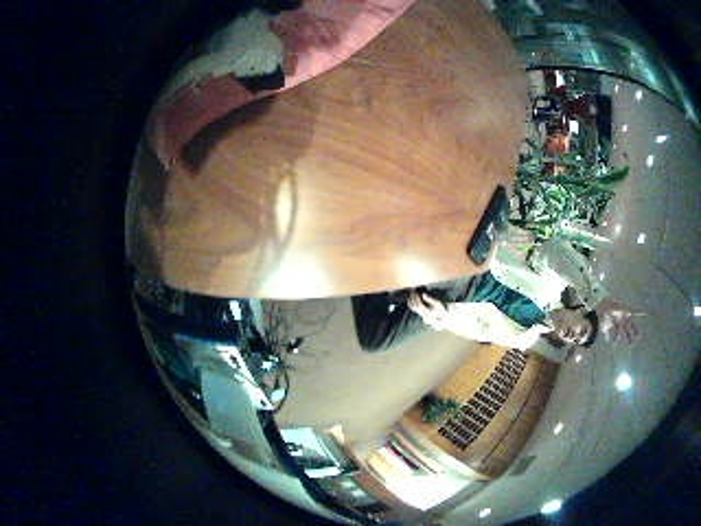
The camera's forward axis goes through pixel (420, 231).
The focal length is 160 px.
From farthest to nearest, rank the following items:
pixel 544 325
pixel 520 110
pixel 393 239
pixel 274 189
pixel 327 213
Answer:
pixel 544 325
pixel 520 110
pixel 393 239
pixel 327 213
pixel 274 189

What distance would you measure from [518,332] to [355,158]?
0.820 meters

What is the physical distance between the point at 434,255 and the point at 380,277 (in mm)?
83

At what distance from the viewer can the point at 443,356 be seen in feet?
8.254

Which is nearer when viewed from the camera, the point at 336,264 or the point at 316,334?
the point at 336,264

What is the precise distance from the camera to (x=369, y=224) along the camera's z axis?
0.142m

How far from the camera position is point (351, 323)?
3.424 feet

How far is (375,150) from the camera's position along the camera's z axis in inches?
4.95

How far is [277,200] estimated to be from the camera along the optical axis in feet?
0.287

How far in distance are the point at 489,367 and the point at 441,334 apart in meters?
3.367

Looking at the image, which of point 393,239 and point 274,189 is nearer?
point 274,189

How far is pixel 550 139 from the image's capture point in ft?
10.296

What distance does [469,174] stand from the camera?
0.223 metres

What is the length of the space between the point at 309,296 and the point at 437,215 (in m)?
0.159

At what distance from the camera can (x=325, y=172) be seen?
105mm

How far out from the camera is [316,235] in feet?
0.371

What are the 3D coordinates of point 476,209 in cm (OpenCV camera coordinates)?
(9.2, -3.7, 26.1)

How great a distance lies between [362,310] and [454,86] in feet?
2.462

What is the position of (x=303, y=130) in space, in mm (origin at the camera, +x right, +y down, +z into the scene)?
(-80, -69, 85)

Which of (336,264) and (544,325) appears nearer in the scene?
(336,264)

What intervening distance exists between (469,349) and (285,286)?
487.9 cm

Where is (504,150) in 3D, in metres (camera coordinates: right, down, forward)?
(0.168, -0.162, 0.285)

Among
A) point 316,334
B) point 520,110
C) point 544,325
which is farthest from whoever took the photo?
point 316,334
